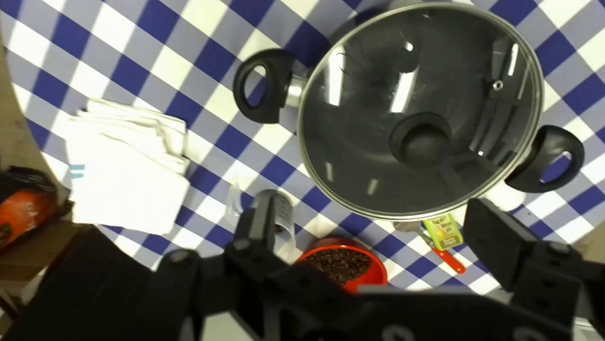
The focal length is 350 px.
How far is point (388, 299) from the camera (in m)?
0.09
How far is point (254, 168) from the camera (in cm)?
53.1
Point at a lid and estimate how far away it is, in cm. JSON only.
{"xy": [461, 107], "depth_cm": 42.9}
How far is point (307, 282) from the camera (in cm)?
9.1
